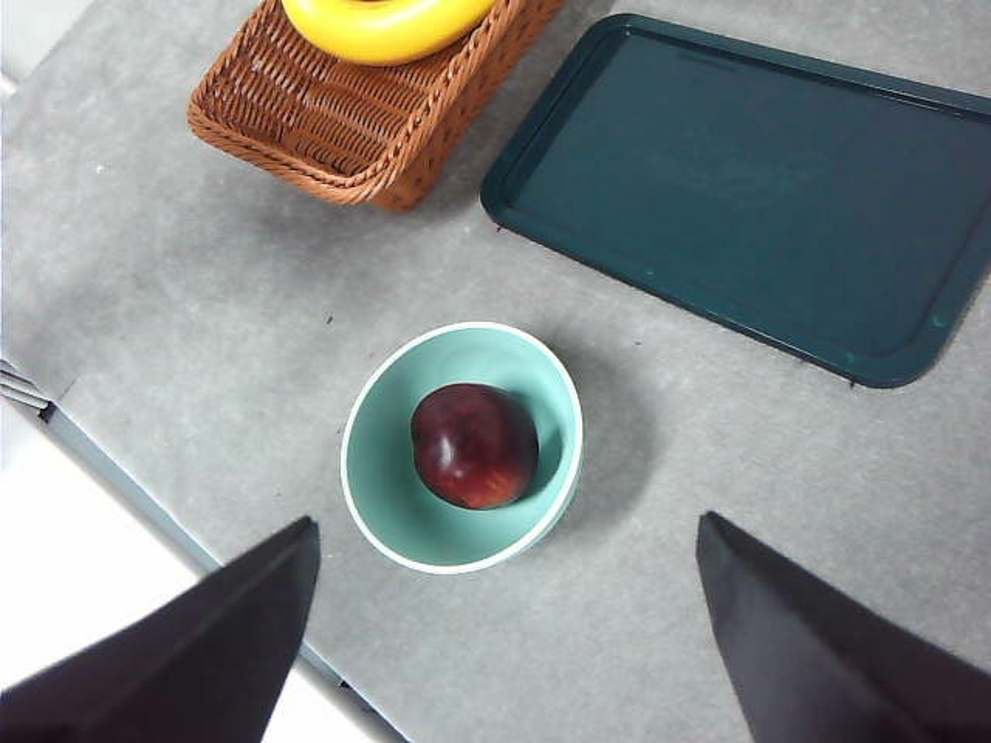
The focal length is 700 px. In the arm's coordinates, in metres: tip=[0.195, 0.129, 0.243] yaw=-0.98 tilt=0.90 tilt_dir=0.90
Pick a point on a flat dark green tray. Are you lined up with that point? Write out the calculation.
Flat dark green tray: pixel (742, 202)
Going straight down, the gripper lands at: (685, 650)
Offset right in the picture ≈ 0.056 m
Offset up in the picture ≈ 0.223 m
Picture right, in the arm's axes = (cos(yaw), sin(yaw)) = (cos(-0.98), sin(-0.98)) = (0.557, -0.830)
Picture up, in the arm's axes = (-sin(yaw), cos(yaw)) = (0.830, 0.557)
Move = offset right × picture right + offset up × picture up = 0.056 × (0.557, -0.830) + 0.223 × (0.830, 0.557) = (0.216, 0.078) m
New position = tip + move = (0.195, 0.129) + (0.216, 0.078) = (0.411, 0.207) m
Distance to move = √(0.216² + 0.078²) = 0.230 m
Lined up (within 0.02 m)? 0.230 ≥ 0.02, so no
